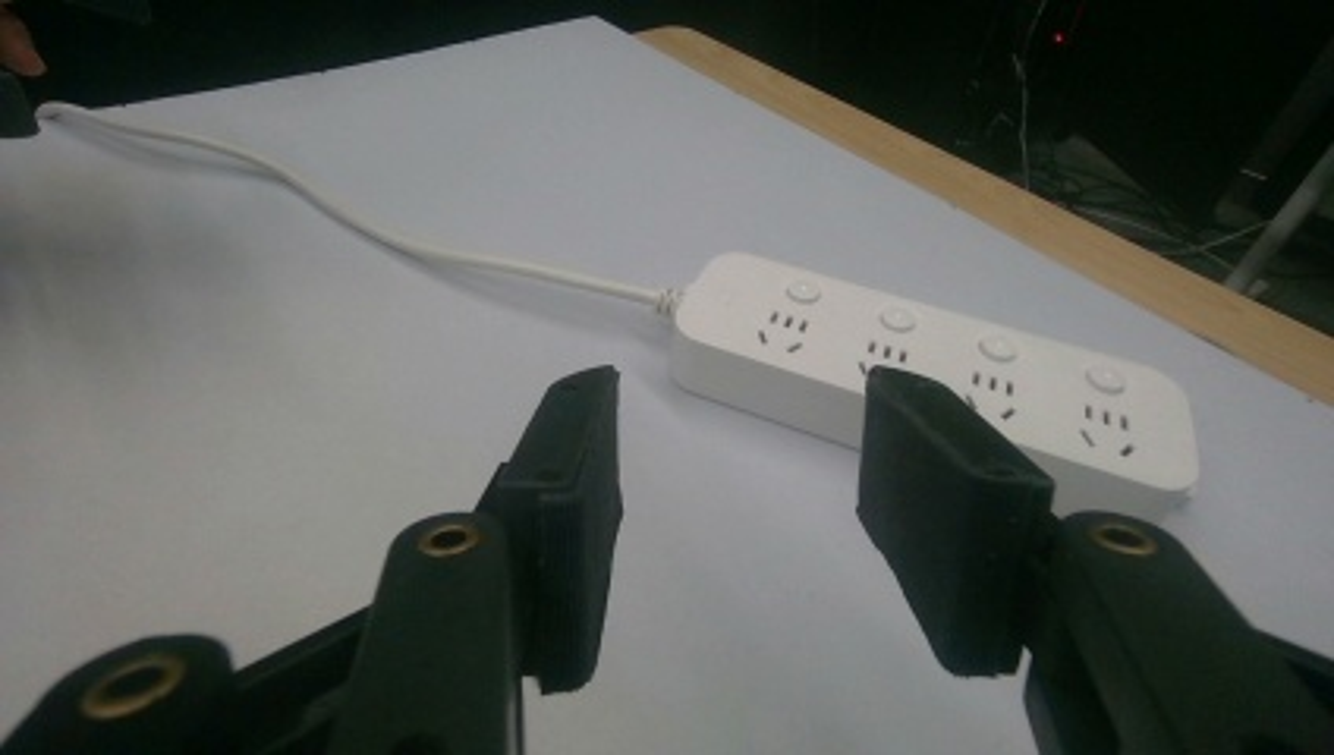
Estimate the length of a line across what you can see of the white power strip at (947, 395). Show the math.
Real size ≈ 19.6 cm
Edges: (678, 319), (1196, 465)
Size in pixels = √((1196 - 678)² + (465 - 319)²) = 538 px
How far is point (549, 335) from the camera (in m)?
0.320
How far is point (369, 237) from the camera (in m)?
0.368
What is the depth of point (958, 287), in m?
0.363
